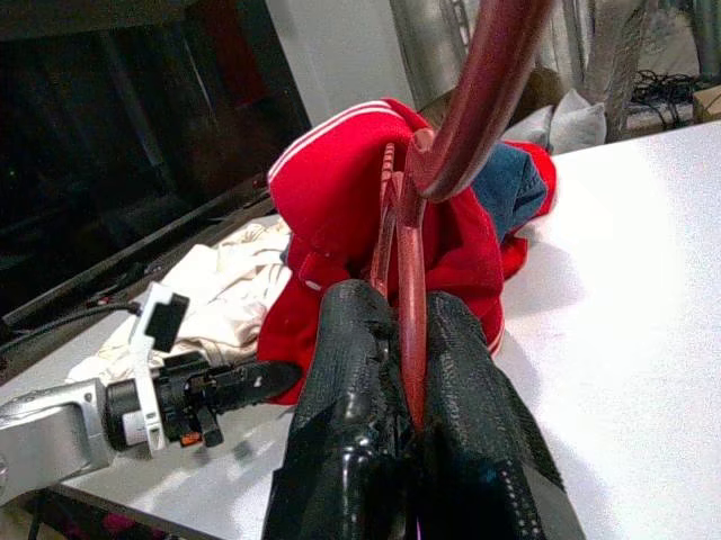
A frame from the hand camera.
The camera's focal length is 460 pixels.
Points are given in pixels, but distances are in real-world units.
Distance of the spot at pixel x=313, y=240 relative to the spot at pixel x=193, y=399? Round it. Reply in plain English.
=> Measured in 3D, the distance from the spot at pixel x=193, y=399 to the spot at pixel x=313, y=240 is 17 cm.
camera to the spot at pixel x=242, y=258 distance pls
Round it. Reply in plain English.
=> Measured from the camera, the spot at pixel x=242, y=258 is 65 cm away.
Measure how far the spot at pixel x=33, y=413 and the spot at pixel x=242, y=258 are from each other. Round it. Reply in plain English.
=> The actual distance between the spot at pixel x=33, y=413 and the spot at pixel x=242, y=258 is close to 39 cm.
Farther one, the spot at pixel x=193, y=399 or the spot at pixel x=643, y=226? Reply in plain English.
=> From the camera's viewpoint, the farther of the spot at pixel x=193, y=399 and the spot at pixel x=643, y=226 is the spot at pixel x=643, y=226.
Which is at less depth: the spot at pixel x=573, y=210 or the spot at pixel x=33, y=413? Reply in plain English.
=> Of the spot at pixel x=573, y=210 and the spot at pixel x=33, y=413, the camera is closer to the spot at pixel x=33, y=413.
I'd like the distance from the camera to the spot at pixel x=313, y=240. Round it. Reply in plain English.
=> The spot at pixel x=313, y=240 lies at roughly 21 cm from the camera.
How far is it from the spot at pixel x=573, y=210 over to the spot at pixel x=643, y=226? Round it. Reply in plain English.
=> distance from the spot at pixel x=573, y=210 to the spot at pixel x=643, y=226 is roughly 8 cm
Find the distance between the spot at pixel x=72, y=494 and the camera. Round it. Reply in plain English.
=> The spot at pixel x=72, y=494 sits 39 cm from the camera.
